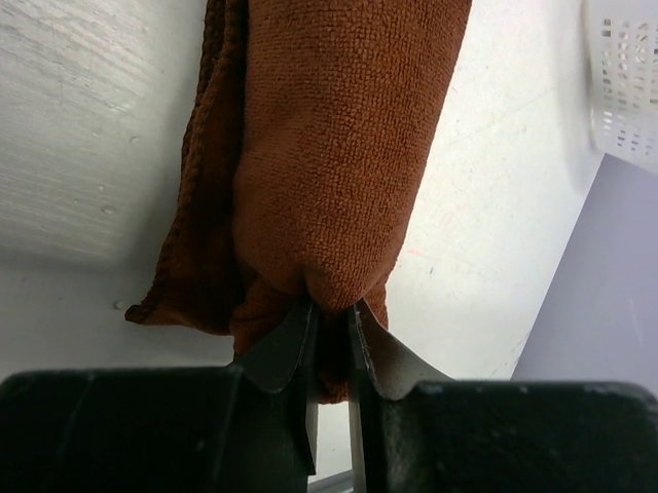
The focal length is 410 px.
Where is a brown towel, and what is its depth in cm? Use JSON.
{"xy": [321, 95], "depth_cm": 10.8}
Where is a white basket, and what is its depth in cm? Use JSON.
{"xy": [622, 26], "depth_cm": 31.6}
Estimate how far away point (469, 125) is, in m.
0.27
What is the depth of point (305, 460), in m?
0.09
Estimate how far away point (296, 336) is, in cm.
9.9
